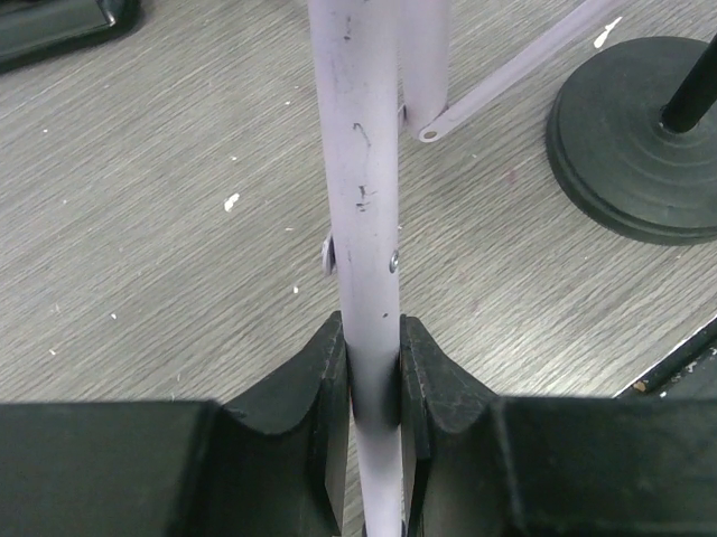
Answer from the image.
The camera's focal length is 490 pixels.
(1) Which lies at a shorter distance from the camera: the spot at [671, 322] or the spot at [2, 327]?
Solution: spot at [671, 322]
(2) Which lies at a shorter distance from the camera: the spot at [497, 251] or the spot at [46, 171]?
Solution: spot at [497, 251]
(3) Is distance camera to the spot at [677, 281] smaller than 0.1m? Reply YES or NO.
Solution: NO
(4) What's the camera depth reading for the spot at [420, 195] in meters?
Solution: 0.251
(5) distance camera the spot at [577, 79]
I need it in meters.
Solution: 0.245
